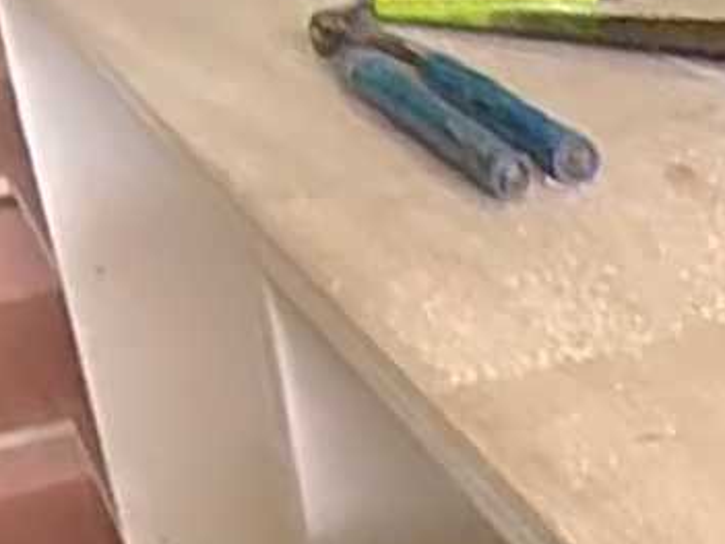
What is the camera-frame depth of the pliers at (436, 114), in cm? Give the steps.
Edge pixels: (310, 18), (583, 185)
True span parallel to the image plane: about 12.1 cm
Span in the image = sqrt((583 - 310)^2 + (185 - 18)^2) = 320 px
Focal length: about 1470 px
Distance from the camera = focal length * true span / span in the image = 1470 * 12.1 / 320 = 55.6 cm
